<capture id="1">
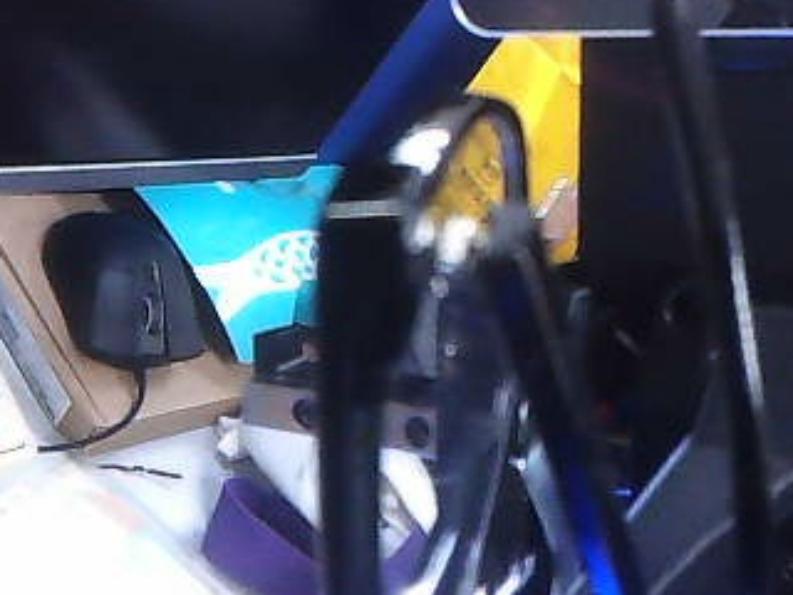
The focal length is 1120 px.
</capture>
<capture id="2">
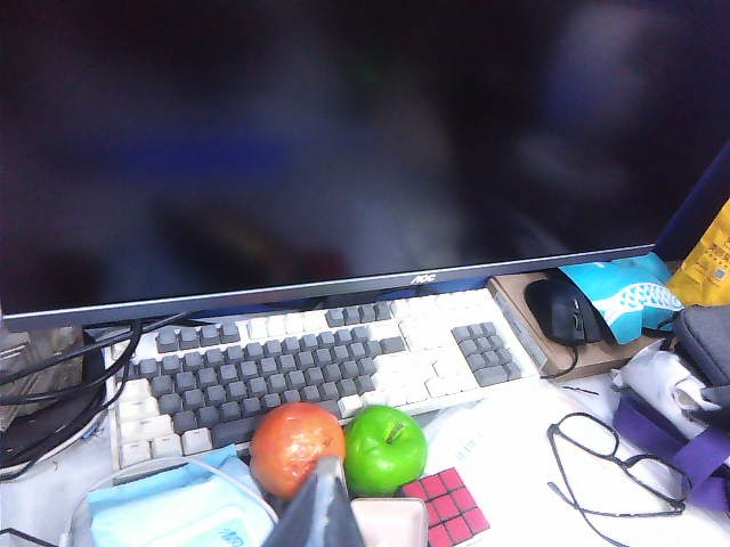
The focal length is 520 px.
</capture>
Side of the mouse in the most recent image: right.
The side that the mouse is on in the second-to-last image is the left.
